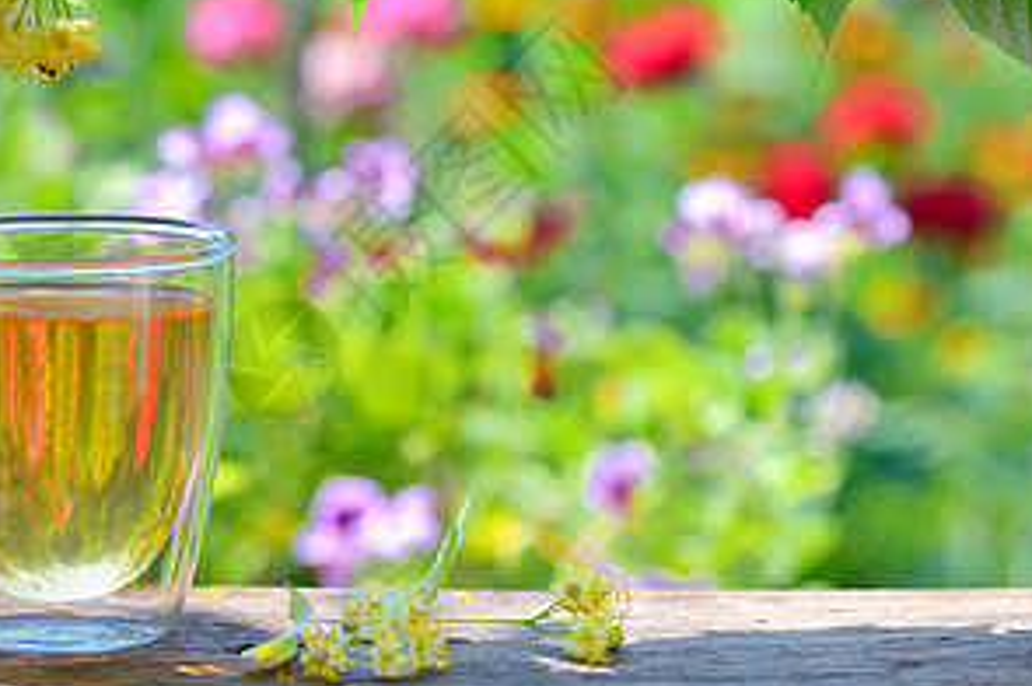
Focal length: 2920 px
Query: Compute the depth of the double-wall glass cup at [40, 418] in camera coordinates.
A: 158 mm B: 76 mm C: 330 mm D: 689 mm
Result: D
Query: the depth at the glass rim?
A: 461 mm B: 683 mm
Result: B
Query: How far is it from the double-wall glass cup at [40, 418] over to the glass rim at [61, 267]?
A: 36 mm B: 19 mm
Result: A
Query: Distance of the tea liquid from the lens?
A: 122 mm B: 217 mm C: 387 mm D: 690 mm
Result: D
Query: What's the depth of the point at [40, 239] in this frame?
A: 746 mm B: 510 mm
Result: A
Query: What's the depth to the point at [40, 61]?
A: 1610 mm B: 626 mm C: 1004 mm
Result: B
